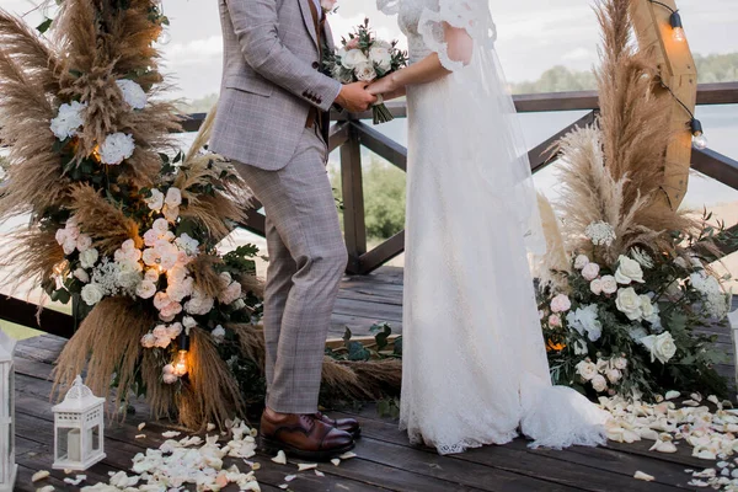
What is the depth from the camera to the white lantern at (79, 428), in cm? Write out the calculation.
Edges: (78, 375), (79, 470)
Physical span across the view ≈ 27.1 cm
Span in the image = √((79 - 78)² + (470 - 375)²) = 95 px
Focal length ≈ 820 px
Depth = focal length × physical span / span in the image = 820 × 27.1 / 95 = 233.9 cm
